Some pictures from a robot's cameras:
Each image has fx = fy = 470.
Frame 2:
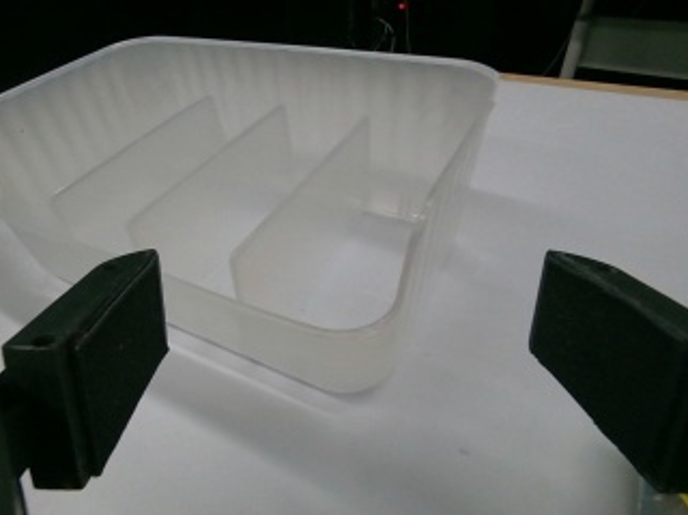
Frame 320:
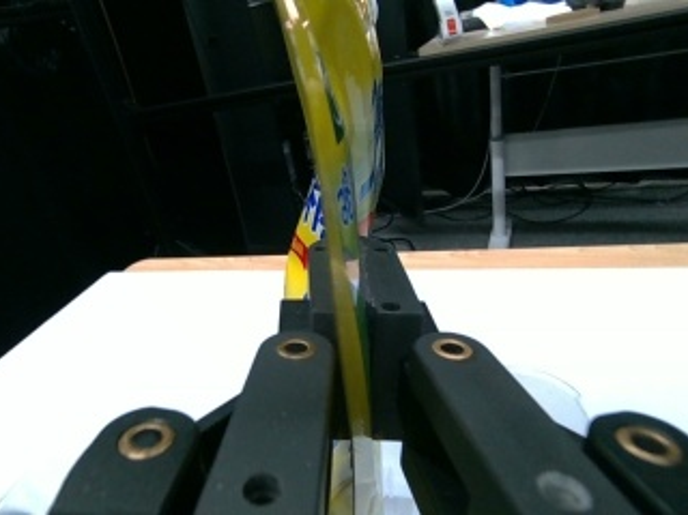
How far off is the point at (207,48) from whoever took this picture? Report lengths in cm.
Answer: 128.1 centimeters.
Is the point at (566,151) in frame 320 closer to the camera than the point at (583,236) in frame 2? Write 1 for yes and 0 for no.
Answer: 0
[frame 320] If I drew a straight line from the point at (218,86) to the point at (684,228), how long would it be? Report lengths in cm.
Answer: 154.6 centimeters.
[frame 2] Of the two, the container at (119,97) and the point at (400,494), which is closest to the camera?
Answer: The point at (400,494).
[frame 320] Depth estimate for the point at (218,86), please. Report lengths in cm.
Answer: 132.7 centimeters.
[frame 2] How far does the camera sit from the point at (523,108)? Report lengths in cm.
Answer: 38.9 centimeters.
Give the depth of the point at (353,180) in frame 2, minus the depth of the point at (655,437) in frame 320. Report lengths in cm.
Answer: 20.1 centimeters.
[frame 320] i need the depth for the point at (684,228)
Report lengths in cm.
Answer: 160.2 centimeters.
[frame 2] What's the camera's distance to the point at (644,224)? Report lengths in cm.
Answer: 27.3 centimeters.
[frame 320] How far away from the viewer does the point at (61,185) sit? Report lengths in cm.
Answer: 127.2 centimeters.
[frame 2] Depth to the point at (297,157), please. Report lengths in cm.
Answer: 28.5 centimeters.
